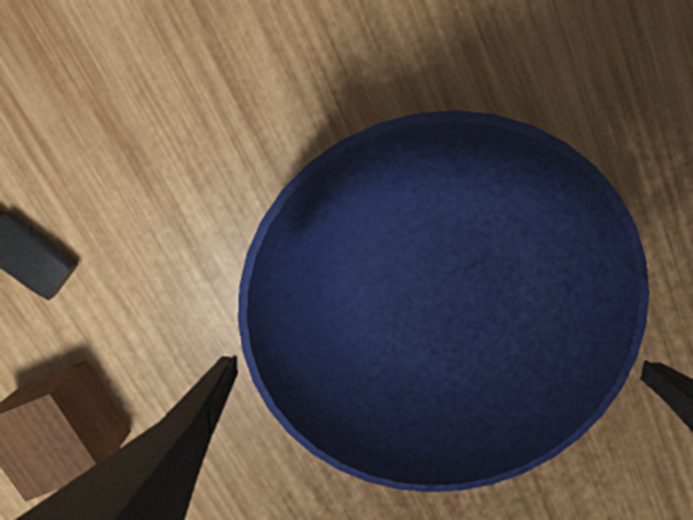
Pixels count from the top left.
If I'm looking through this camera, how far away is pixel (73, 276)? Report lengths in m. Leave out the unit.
0.195
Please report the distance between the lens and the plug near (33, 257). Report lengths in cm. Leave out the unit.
18.6
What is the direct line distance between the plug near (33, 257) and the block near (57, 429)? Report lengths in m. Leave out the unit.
0.065
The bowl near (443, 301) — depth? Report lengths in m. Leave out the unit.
0.191
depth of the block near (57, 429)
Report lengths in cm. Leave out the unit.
18.4
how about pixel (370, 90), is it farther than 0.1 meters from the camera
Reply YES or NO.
YES
